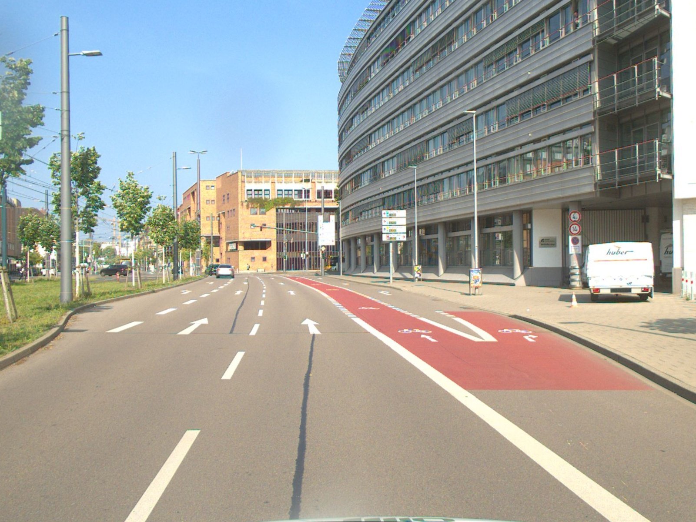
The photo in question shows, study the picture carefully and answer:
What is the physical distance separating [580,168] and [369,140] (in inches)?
1515

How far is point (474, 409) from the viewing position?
300 inches

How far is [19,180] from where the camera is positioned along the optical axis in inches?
637

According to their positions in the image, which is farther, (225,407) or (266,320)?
(266,320)

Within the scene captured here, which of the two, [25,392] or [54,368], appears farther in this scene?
[54,368]

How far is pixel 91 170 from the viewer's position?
28.0 m

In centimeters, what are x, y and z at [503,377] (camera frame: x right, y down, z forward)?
(217, 154, 974)

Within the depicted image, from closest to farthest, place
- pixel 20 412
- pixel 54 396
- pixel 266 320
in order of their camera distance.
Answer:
pixel 20 412 → pixel 54 396 → pixel 266 320

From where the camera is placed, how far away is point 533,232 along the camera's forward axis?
41.3 metres

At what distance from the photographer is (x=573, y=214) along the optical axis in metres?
35.8

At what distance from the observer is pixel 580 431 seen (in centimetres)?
655

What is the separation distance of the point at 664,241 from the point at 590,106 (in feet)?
26.4

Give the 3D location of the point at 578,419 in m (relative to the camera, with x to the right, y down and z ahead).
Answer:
(2.33, 1.53, 7.07)

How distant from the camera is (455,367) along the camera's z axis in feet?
35.0

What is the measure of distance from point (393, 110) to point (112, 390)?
5585 centimetres

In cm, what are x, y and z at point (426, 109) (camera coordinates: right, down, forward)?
(611, -1131, 5476)

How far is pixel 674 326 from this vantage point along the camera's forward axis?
50.2ft

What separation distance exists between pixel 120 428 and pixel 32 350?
19.6 ft

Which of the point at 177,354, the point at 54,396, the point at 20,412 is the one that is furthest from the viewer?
the point at 177,354

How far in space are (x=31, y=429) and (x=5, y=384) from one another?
2.77 m

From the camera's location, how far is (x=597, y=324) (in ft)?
54.7

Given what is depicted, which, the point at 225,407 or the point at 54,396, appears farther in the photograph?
the point at 54,396

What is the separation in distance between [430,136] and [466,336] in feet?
130
